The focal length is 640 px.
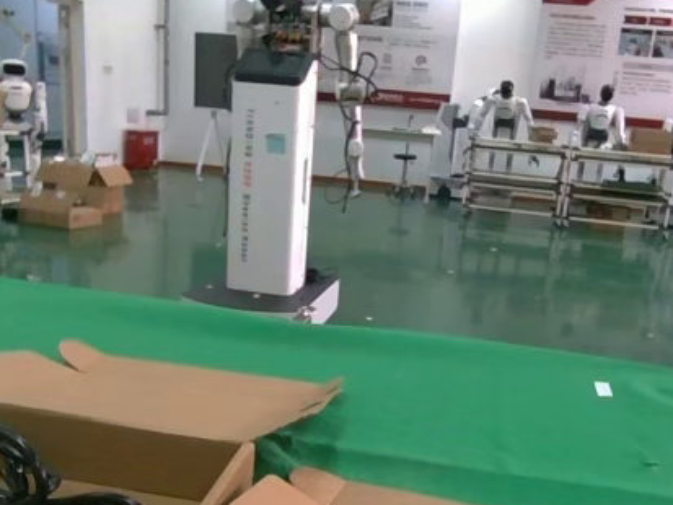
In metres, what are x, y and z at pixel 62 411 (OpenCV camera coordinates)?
(-0.203, 0.119, 0.482)

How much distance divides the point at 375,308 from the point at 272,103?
139.5 centimetres

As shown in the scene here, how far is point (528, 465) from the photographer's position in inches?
20.53

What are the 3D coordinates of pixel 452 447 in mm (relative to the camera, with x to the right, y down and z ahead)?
(102, 171, 546)

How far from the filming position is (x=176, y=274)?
12.901ft

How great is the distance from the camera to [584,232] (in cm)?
570.5

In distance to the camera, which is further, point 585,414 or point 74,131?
point 74,131

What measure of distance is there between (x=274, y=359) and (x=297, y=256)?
1985 mm

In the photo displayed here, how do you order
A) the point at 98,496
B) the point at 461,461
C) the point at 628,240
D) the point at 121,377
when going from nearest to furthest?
the point at 98,496, the point at 461,461, the point at 121,377, the point at 628,240

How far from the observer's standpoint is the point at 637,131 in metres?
6.034

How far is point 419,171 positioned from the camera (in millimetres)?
6735

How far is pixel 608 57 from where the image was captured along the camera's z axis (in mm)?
6236

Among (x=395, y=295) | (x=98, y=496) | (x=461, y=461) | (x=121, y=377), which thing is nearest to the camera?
(x=98, y=496)

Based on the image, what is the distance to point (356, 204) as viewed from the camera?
245.98 inches

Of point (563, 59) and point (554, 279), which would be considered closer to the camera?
point (554, 279)

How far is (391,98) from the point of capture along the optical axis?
22.214ft

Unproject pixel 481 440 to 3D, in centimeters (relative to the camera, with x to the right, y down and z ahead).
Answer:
(13.1, 17.0, 56.1)

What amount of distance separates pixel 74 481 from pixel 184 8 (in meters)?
7.344

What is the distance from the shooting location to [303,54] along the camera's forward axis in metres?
2.617

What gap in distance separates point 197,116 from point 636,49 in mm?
4625

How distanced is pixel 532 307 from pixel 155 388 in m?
3.308

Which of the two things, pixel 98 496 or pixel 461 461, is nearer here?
pixel 98 496

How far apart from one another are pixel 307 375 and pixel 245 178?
1.980 m
